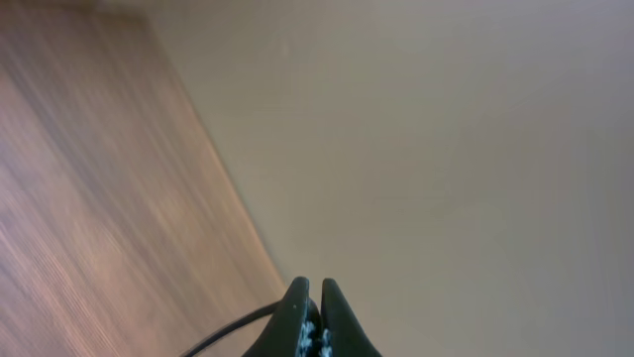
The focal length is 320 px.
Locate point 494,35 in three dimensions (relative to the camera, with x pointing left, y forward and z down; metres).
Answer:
(-0.253, 0.454, -0.206)

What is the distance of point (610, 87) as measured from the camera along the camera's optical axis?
1.415 ft

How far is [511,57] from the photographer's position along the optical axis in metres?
0.458

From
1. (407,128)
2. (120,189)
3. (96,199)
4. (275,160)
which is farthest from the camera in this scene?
(275,160)

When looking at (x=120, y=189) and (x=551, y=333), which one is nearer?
(x=120, y=189)

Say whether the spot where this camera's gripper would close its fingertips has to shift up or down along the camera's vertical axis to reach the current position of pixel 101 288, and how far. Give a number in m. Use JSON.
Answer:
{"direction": "down", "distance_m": 0.104}

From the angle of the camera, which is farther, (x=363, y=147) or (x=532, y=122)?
(x=363, y=147)

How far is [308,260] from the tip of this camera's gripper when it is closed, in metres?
0.626

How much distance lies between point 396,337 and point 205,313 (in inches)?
16.70

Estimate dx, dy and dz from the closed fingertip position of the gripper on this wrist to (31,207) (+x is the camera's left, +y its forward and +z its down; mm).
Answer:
(329, 271, -1)

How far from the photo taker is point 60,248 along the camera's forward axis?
1.244 feet

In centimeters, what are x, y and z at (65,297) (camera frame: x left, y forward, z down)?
(29.3, 36.9, 13.6)

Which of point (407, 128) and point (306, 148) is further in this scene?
point (306, 148)

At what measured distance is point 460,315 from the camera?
0.638m

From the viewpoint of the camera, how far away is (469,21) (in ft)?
1.500

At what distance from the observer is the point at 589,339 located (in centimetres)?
56.9

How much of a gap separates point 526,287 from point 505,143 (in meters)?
0.273

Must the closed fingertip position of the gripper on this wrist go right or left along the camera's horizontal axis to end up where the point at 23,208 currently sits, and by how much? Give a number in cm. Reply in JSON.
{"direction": "left", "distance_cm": 33.2}

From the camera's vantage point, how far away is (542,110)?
0.468 metres

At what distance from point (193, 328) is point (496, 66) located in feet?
1.996

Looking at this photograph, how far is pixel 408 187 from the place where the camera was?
0.575 metres

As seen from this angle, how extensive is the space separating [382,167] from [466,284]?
0.279 metres

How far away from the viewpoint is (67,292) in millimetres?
372

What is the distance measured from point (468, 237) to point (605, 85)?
11.72 inches

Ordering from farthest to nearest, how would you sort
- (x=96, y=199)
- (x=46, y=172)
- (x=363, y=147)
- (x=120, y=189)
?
(x=363, y=147), (x=120, y=189), (x=96, y=199), (x=46, y=172)

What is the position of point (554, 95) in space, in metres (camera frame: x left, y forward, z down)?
(-0.340, 0.457, -0.120)

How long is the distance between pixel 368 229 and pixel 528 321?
344 millimetres
